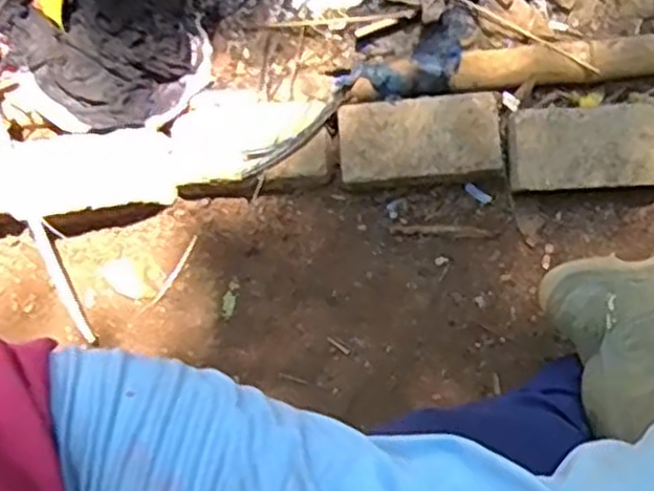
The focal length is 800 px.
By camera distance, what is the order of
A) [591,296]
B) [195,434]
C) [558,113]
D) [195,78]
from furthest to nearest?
[195,78], [558,113], [591,296], [195,434]

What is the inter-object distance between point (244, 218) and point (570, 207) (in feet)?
1.490

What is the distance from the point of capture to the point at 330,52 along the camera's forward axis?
1.134 metres

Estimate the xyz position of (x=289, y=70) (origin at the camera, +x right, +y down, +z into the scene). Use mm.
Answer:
(-51, -246, 1137)

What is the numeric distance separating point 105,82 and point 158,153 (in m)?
0.145

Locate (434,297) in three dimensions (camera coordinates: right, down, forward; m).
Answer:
(0.146, 0.070, 1.076)

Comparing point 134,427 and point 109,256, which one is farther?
point 109,256

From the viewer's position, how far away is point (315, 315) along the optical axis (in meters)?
1.099

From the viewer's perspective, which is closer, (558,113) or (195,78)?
(558,113)

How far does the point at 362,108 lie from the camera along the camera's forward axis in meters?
1.086

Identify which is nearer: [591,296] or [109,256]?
[591,296]

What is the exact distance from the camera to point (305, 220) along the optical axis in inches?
43.97

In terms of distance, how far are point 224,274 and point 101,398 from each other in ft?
2.697

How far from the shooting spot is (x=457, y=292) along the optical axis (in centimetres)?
107.6

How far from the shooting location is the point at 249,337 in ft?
3.634

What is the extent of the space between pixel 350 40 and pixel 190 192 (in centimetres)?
31.0

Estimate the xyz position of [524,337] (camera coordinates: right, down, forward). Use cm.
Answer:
(26.6, 12.3, 105.4)

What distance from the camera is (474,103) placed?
1050 millimetres

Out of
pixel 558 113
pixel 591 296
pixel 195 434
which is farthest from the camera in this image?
pixel 558 113

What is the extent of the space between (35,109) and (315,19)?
0.427m

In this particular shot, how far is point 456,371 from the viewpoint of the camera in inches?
41.21

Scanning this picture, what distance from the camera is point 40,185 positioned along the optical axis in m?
1.146

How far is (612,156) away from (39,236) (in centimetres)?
79.6
